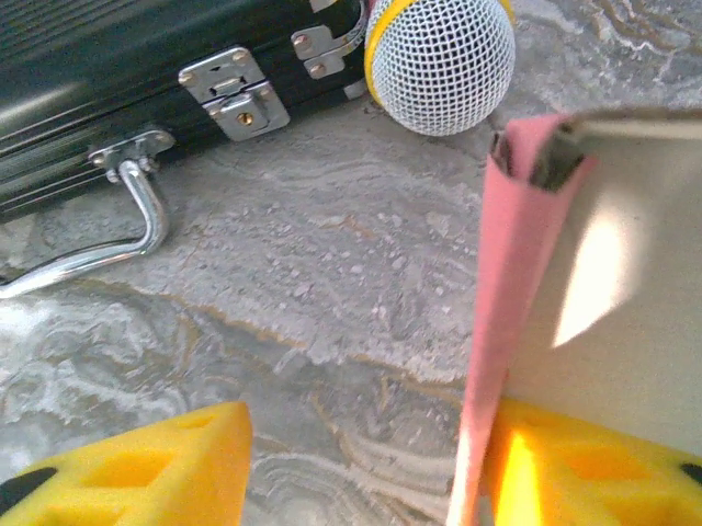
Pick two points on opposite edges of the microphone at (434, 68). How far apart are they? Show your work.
Real size ≈ 4.9 cm
Endpoints: (365, 68), (513, 68)
Apparent size = 513 - 365 = 148 px
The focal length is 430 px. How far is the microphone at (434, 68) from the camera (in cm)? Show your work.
Depth = focal length * real size / apparent size = 430 * 4.9 / 148 = 14.2 cm
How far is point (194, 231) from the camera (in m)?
0.186
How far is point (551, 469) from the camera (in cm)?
6.2
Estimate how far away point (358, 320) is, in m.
0.154
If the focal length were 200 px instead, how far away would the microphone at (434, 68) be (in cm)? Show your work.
Depth = focal length * real size / apparent size = 200 * 4.9 / 148 = 6.6 cm
